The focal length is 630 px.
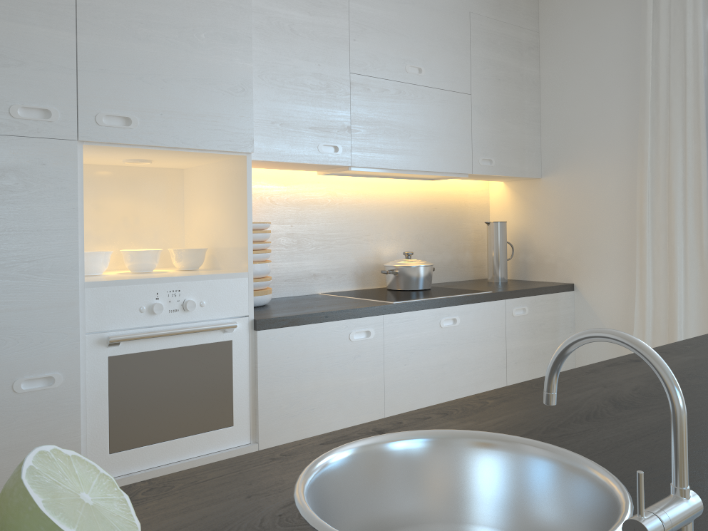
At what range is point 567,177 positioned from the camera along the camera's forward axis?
3.51m

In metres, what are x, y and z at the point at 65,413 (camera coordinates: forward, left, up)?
(1.90, 0.85, -0.44)

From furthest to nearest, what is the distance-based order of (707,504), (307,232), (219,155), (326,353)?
(307,232) > (326,353) > (219,155) > (707,504)

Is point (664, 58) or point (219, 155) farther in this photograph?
point (664, 58)

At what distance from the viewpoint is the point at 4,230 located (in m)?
1.78

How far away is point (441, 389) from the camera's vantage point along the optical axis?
289cm

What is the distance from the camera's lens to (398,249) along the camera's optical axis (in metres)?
3.49

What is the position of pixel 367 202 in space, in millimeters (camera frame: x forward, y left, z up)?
(3345, -72, 338)

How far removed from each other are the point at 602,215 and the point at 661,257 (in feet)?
1.36

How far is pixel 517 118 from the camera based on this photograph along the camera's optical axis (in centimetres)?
349

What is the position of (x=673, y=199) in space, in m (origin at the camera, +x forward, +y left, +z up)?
(2.97, -1.51, 0.31)

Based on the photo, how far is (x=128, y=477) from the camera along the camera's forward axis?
2.03m

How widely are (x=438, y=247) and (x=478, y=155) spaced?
2.08 feet

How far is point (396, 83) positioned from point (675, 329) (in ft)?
5.72

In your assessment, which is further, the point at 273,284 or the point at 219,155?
the point at 273,284

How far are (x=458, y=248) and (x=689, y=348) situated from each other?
7.22ft

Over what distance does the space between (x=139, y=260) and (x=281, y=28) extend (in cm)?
109

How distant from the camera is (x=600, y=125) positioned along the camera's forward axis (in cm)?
333

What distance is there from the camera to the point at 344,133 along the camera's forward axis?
9.02 feet

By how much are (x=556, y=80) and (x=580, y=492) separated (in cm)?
311

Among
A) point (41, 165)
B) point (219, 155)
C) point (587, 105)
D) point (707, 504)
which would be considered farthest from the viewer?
point (587, 105)

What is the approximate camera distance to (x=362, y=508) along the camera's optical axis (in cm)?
93

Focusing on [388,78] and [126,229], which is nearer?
[126,229]
